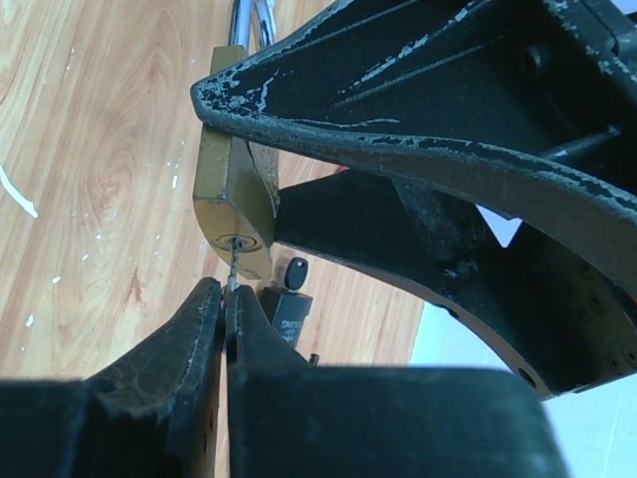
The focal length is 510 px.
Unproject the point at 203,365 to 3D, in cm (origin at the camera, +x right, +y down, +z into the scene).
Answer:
(-2.0, 2.2, 8.7)

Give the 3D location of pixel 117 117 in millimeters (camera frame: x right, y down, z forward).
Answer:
(-119, -72, 285)

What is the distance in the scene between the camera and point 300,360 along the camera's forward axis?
0.287 ft

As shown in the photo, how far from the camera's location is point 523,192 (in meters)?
0.103

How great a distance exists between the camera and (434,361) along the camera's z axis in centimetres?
74.1

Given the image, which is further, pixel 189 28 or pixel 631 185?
pixel 189 28

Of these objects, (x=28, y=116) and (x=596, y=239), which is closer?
(x=596, y=239)

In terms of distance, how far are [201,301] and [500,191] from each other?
70 millimetres

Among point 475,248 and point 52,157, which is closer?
point 475,248

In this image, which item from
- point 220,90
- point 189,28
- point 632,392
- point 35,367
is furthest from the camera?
point 632,392

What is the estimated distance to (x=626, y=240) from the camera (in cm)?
9.4

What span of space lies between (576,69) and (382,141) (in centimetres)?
3.8

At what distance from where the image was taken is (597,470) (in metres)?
0.620

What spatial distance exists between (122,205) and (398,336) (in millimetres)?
469

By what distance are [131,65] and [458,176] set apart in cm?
24.3

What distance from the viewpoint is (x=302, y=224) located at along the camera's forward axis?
0.620 ft

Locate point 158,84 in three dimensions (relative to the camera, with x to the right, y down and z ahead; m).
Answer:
(-0.100, -0.097, 0.306)

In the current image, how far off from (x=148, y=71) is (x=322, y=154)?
0.221 meters

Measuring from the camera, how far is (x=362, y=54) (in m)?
0.127

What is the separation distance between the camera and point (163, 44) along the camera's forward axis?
0.997 ft

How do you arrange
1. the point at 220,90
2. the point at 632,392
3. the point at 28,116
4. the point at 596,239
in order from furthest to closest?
the point at 632,392, the point at 28,116, the point at 220,90, the point at 596,239

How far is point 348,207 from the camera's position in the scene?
7.51 inches

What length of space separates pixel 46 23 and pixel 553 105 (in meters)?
0.242
